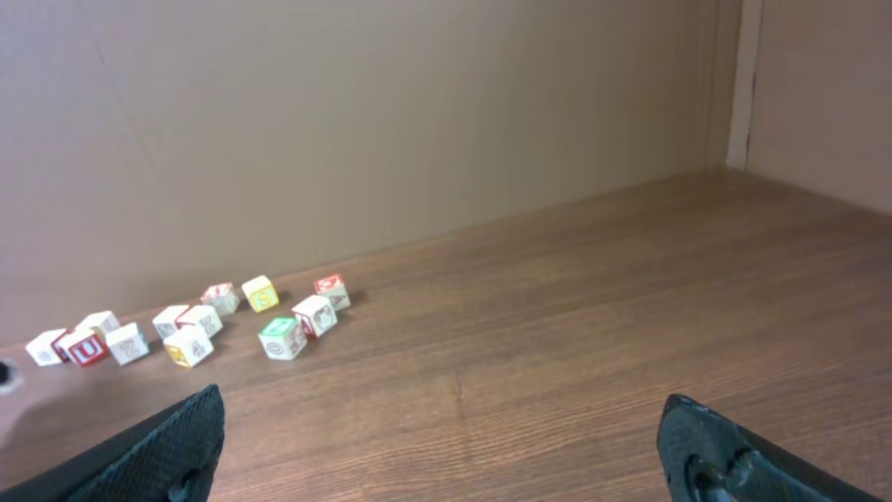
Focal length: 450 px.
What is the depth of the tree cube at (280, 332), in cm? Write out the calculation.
Real size ≈ 4.2 cm
Edge pixels: (274, 318), (291, 358)
Apparent size = √((291 − 274)² + (358 − 318)²) = 43 px
Distance = focal length × real size / apparent size = 450 × 4.2 / 43 = 44.0 cm
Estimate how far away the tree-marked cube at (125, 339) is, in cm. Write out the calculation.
Real size ≈ 3.7 cm
Edge pixels: (120, 329), (135, 359)
Apparent size = √((135 − 120)² + (359 − 329)²) = 34 px
Distance = focal length × real size / apparent size = 450 × 3.7 / 34 = 49.0 cm
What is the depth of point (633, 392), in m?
0.32
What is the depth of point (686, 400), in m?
0.09
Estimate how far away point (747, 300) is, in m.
0.39
